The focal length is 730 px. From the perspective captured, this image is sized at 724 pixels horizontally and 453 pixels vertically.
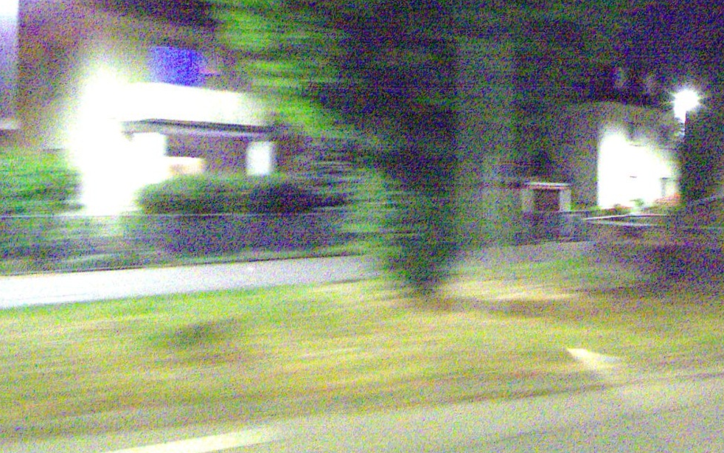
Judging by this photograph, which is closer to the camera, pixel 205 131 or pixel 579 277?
pixel 579 277

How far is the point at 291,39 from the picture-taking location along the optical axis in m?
9.33

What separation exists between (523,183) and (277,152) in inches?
487

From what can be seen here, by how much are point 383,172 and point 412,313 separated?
7.52 feet

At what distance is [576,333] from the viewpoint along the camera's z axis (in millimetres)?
6391

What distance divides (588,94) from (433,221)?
29729 millimetres

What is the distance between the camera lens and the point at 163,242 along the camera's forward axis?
16.5 meters

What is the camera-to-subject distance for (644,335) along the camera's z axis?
6.49 meters

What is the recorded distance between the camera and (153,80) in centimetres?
1797

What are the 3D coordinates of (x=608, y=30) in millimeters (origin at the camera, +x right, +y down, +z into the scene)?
(2795, -2131, 8026)

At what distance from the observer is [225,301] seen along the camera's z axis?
817cm

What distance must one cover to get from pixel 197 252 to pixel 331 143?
5.23 m

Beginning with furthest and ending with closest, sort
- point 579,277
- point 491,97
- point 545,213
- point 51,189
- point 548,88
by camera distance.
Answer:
1. point 545,213
2. point 51,189
3. point 579,277
4. point 548,88
5. point 491,97

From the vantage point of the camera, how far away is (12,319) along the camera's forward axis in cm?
720

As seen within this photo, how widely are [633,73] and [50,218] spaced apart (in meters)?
35.1

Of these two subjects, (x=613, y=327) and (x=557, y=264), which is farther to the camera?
(x=557, y=264)

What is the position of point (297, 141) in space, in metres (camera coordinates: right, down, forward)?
(-2.01, -2.57, 22.80)

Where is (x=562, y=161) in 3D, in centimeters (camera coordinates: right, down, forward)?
(1062, -327, 3766)

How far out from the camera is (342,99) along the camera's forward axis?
936cm

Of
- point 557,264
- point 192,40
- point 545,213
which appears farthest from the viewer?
point 545,213

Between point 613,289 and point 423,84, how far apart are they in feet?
12.7

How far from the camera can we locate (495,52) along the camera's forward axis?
7.30 meters

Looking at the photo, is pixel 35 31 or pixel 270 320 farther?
pixel 35 31
